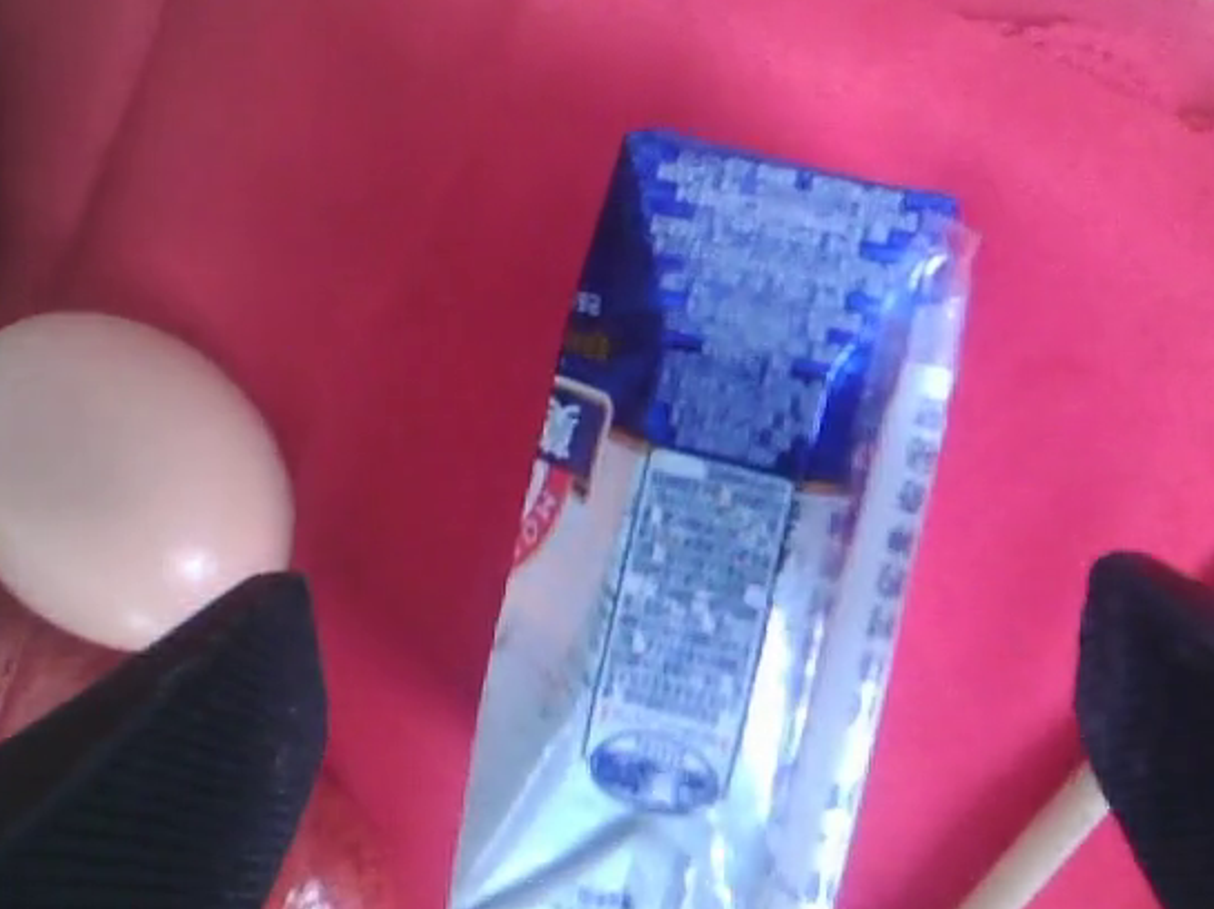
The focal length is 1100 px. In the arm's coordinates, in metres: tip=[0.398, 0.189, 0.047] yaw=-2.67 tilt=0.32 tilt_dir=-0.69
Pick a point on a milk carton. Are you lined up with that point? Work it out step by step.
Milk carton: at (733, 517)
Going straight down, the gripper lands at: (708, 613)
Offset right in the picture ~ 0.003 m
Offset up in the picture ~ 0.012 m
Picture right, in the arm's axes = (cos(yaw), sin(yaw)) = (cos(-2.67), sin(-2.67)) = (-0.891, -0.454)
Picture up, in the arm's axes = (-sin(yaw), cos(yaw)) = (0.454, -0.891)
Move = offset right * picture right + offset up * picture up = 0.003 * (-0.891, -0.454) + 0.012 * (0.454, -0.891) = (0.003, -0.012) m
Target = tip + move = (0.398, 0.189) + (0.003, -0.012) = (0.401, 0.177) m
Distance to move = sqrt(0.003**2 + (-0.012)**2) = 0.012 m
Lined up (within 0.02 m)? 0.012 < 0.02, so yes
